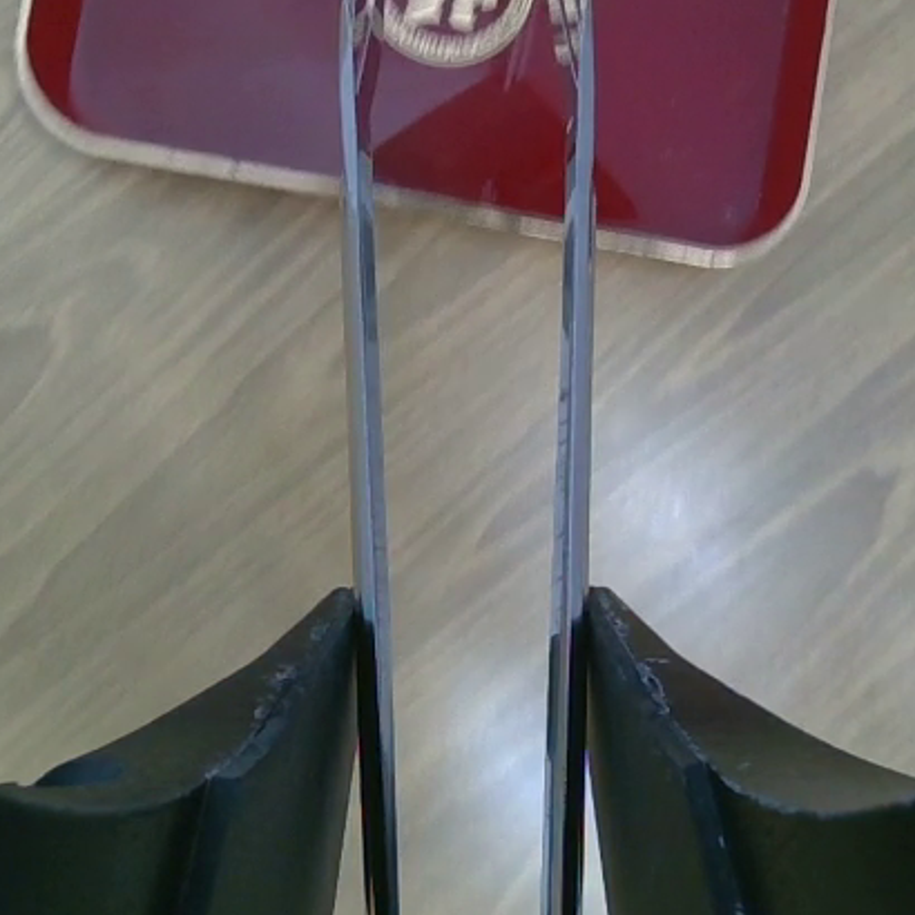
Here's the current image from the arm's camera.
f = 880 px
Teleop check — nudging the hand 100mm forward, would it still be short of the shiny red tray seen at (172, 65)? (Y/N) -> Y
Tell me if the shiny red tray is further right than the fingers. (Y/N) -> N
